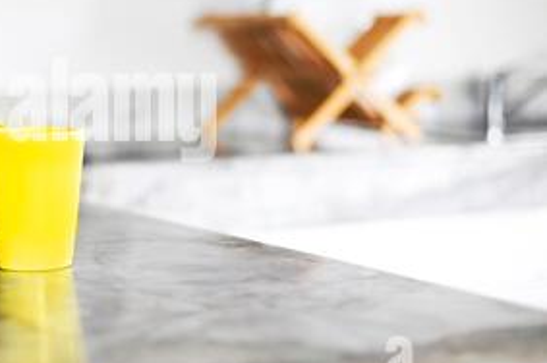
### For this image, determine the depth of the yellow mug at (31, 194). (in m) A rough figure will do.
Somewhere near 1.4 meters.

